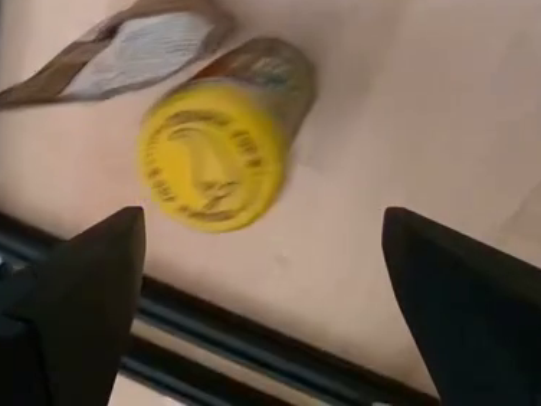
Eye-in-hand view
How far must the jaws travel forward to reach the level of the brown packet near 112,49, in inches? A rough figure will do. 3
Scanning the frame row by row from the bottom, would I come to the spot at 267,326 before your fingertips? yes
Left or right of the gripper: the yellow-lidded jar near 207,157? left
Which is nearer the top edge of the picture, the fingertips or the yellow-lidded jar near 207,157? the yellow-lidded jar near 207,157
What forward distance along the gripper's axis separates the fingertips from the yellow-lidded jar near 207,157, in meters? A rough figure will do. 0.03
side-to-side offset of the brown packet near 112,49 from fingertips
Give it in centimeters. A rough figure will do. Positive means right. -5
